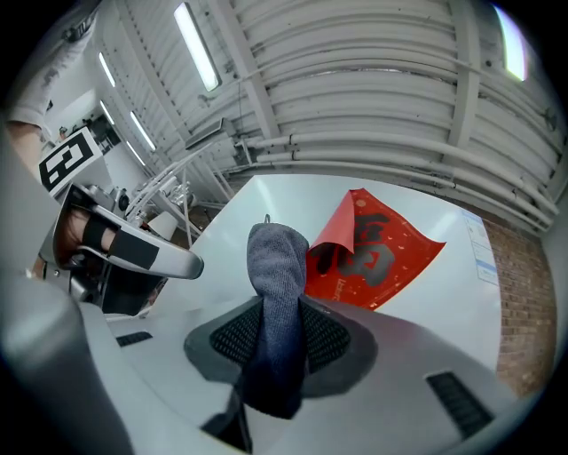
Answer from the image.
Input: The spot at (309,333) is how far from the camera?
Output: 86 millimetres
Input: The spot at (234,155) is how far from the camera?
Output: 1616 millimetres
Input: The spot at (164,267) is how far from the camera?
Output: 85 millimetres
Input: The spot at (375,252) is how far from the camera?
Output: 127 millimetres
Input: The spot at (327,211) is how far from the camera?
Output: 190 millimetres
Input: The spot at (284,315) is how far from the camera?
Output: 92 millimetres
